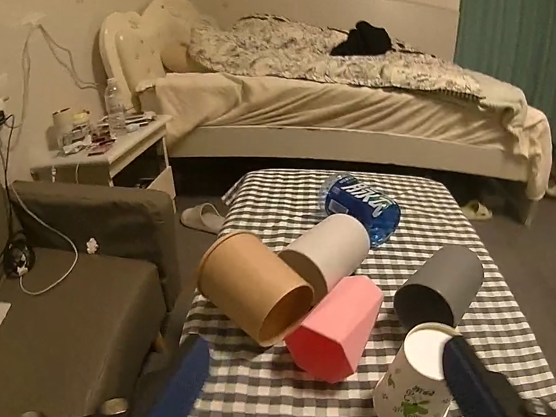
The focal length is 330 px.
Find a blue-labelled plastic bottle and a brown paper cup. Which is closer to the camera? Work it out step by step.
Blue-labelled plastic bottle: at (344, 194), depth: about 45.0 cm
Brown paper cup: at (243, 278), depth: about 28.8 cm
Compare the depths: 28.8 < 45.0
Closer to the camera: brown paper cup
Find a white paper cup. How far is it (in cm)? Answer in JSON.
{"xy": [411, 397], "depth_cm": 22.4}
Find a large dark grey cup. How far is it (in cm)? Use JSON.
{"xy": [441, 290], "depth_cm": 29.7}
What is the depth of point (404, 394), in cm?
22.8
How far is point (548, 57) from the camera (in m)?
2.246
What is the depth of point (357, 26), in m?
1.754
